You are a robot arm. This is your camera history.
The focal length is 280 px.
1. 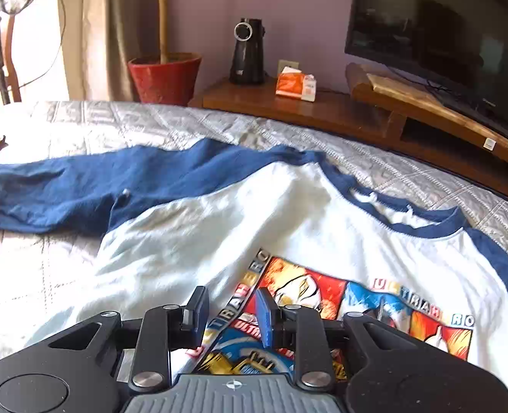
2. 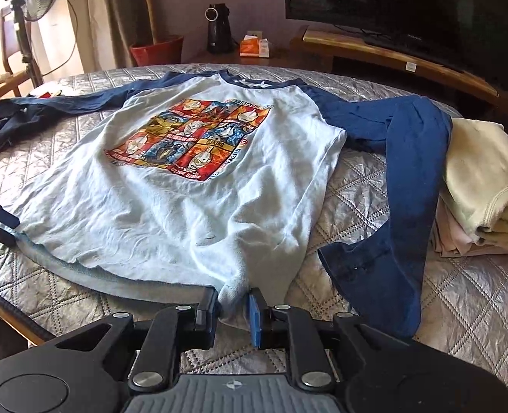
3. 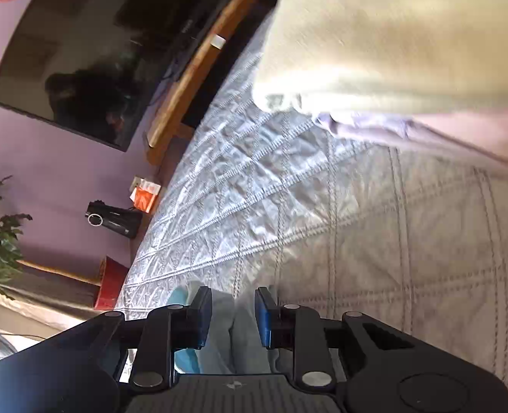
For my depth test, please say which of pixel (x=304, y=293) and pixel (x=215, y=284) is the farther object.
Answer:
Pixel (x=215, y=284)
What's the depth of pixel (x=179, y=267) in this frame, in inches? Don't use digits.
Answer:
Fourteen inches
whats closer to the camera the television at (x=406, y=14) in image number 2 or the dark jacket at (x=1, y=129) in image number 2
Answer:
The dark jacket
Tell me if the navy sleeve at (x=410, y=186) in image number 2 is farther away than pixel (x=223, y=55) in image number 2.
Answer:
No
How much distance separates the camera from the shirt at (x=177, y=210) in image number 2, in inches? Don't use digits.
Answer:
Eleven inches
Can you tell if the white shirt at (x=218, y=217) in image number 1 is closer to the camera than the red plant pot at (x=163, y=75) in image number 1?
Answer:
Yes
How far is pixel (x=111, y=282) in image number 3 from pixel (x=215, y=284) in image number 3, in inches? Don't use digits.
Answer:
Thirty-nine inches
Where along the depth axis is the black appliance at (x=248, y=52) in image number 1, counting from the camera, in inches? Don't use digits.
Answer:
Thirty-six inches
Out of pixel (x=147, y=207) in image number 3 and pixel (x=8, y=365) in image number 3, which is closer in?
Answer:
Pixel (x=8, y=365) in image number 3
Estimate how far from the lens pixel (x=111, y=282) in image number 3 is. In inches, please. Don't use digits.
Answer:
Forty-two inches
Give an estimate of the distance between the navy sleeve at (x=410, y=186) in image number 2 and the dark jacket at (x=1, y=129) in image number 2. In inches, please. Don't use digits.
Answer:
Twenty-eight inches
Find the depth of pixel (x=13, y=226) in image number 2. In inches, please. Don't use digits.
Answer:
Ten inches
